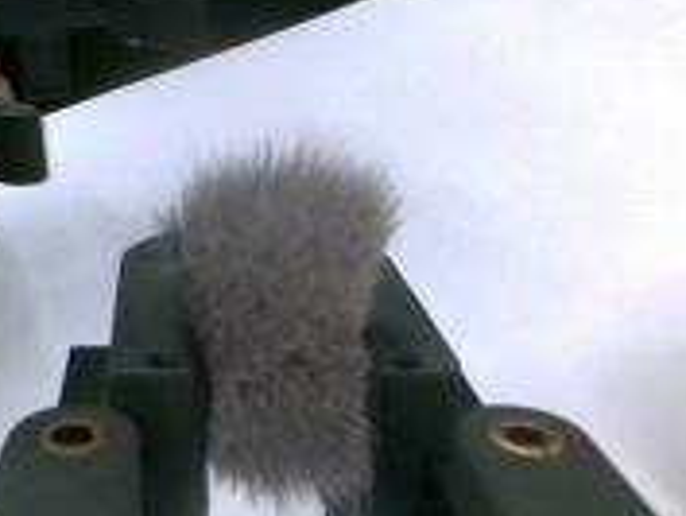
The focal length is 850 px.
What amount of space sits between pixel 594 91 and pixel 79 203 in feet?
0.853

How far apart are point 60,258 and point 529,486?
14.12 inches

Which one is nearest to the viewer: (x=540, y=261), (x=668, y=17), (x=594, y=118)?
(x=540, y=261)

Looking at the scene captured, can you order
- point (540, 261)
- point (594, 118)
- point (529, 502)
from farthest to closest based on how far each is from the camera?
point (594, 118) > point (540, 261) > point (529, 502)

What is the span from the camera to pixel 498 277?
33.4cm

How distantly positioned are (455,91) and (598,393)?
8.36 inches

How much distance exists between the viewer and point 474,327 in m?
0.315

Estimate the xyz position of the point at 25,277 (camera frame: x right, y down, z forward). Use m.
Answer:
(-0.152, 0.009, 0.384)

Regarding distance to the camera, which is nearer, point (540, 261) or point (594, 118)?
point (540, 261)

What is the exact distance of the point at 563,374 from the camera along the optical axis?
292 mm

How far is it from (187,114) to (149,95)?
48 millimetres

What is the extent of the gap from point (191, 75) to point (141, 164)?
106 mm

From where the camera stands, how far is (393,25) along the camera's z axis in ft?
1.744

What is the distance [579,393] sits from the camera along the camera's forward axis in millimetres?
284

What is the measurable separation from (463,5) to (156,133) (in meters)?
0.204

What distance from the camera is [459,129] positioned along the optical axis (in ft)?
1.381

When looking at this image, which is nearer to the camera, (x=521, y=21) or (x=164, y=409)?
(x=164, y=409)

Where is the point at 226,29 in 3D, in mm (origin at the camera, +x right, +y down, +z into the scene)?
(-122, -238, 866)

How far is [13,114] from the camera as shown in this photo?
21.1cm

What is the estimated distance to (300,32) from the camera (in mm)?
549

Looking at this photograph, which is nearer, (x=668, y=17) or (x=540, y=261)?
(x=540, y=261)

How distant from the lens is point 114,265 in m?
0.380

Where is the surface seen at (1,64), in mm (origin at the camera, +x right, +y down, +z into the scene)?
(-131, -75, 306)
